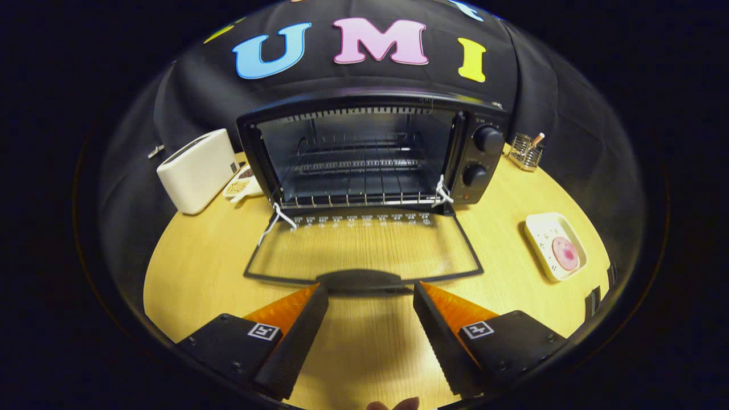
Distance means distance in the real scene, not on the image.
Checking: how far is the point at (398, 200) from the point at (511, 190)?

29.6 centimeters

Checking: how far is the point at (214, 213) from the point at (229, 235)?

11.7 centimeters

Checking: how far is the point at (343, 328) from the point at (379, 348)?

4.8 centimeters

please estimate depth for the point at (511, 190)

33.3 centimeters

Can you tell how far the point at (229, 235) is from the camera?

27.2 centimeters

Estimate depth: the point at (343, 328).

16.8 centimeters

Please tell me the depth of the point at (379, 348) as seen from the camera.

14.7 centimeters

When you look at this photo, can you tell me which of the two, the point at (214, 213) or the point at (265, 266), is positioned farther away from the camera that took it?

the point at (214, 213)

